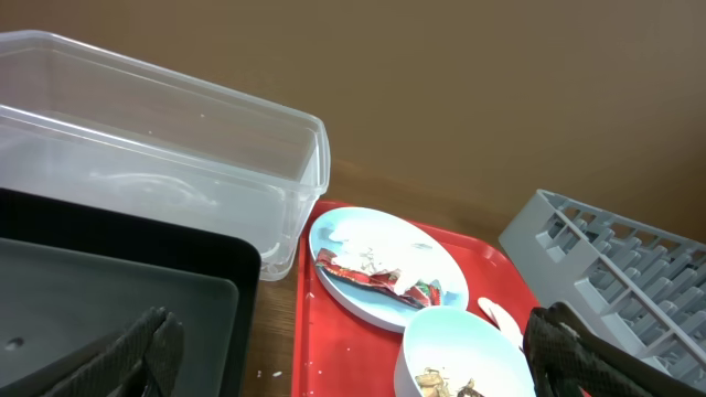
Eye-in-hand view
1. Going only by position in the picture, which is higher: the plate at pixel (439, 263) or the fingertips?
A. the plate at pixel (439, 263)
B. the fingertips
A
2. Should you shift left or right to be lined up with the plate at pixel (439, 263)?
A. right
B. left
A
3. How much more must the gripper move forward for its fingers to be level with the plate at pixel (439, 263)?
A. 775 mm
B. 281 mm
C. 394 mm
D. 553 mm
B
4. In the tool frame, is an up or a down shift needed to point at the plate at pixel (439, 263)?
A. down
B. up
A
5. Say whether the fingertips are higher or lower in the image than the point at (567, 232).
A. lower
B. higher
A
